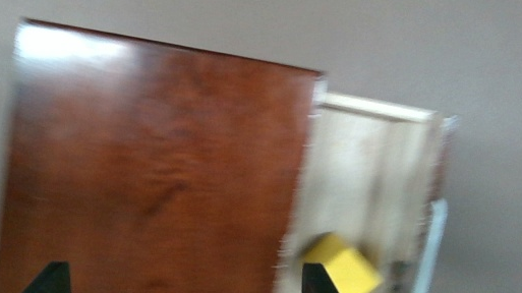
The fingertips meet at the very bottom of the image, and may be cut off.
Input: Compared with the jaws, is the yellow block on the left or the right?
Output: right
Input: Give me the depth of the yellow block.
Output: about 15.0 inches
